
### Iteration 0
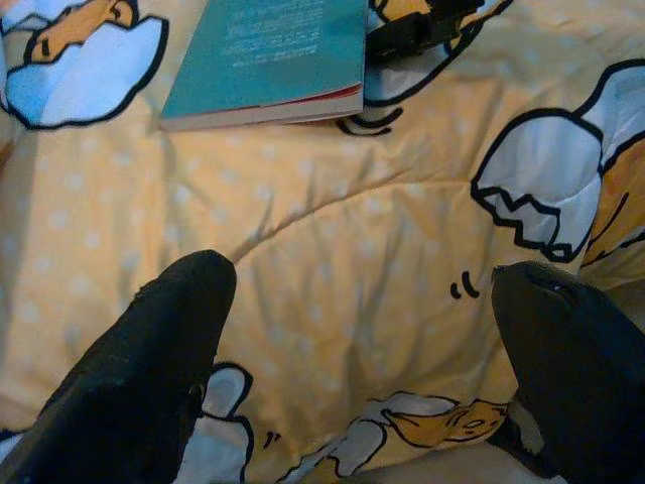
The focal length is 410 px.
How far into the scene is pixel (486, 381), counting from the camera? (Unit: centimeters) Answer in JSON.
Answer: {"result_cm": 41.4}
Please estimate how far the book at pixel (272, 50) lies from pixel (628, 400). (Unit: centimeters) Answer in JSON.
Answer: {"result_cm": 30.1}
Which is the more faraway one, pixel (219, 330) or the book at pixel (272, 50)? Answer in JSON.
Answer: {"result": "book at pixel (272, 50)"}

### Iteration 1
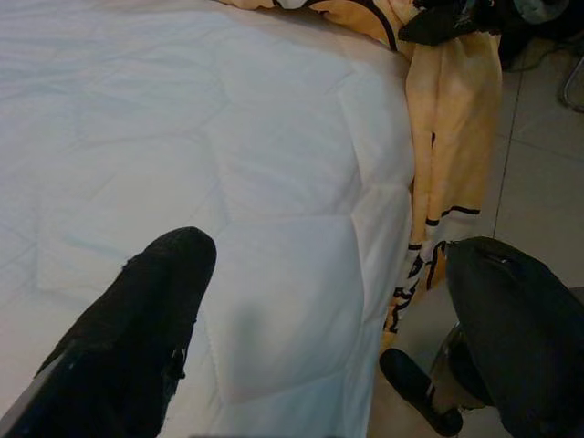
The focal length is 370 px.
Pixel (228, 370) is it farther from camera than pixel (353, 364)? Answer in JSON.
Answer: {"result": false}
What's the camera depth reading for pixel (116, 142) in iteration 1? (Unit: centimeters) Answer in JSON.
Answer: {"result_cm": 28.3}
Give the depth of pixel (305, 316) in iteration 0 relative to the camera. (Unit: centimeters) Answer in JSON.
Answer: {"result_cm": 26.0}
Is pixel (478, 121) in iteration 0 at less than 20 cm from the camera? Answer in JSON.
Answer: {"result": false}
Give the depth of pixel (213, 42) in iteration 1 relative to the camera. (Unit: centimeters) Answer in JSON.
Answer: {"result_cm": 34.2}
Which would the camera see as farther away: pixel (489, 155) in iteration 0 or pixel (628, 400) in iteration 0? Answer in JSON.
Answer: {"result": "pixel (489, 155) in iteration 0"}
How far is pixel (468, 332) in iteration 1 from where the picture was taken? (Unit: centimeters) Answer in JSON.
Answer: {"result_cm": 8.6}
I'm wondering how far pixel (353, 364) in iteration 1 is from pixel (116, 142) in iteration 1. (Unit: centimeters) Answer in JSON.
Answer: {"result_cm": 24.0}
